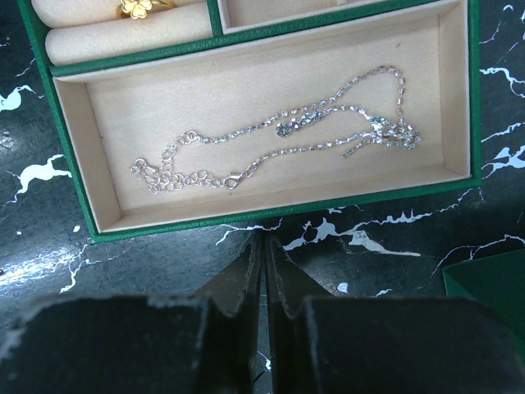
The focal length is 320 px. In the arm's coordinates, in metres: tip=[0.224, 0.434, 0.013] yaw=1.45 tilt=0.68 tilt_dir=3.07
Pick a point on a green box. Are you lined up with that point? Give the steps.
Green box: at (37, 32)
Where the gripper would land if lowered straight down: (262, 240)
Offset right in the image ≈ -0.079 m
Offset up in the image ≈ 0.087 m
Image right, in the arm's axes = (cos(yaw), sin(yaw)) = (cos(1.45), sin(1.45)) = (0.121, 0.993)
Image up, in the arm's axes = (-sin(yaw), cos(yaw)) = (-0.993, 0.121)
Move = offset right × image right + offset up × image up = -0.079 × (0.121, 0.993) + 0.087 × (-0.993, 0.121) = (-0.096, -0.068) m
Goal = tip + move = (0.224, 0.434) + (-0.096, -0.068) = (0.128, 0.366) m
Length of the move = √((-0.096)² + (-0.068)²) = 0.118 m
Lined up (within 0.02 m)? 0.118 ≥ 0.02, so no
